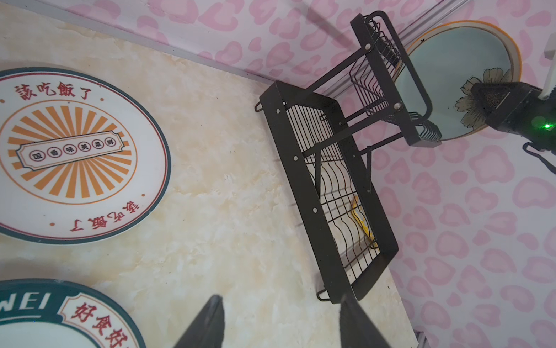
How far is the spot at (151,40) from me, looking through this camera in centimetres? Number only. 39.8
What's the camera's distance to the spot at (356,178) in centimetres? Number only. 65.2
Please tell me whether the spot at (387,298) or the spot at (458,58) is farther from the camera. spot at (387,298)
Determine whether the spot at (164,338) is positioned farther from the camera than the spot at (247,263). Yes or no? no
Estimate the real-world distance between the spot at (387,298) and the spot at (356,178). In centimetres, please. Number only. 29.7
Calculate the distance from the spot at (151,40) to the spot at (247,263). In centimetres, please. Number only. 37.3
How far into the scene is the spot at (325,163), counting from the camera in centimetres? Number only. 60.8
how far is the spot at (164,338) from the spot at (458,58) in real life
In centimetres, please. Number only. 65.7
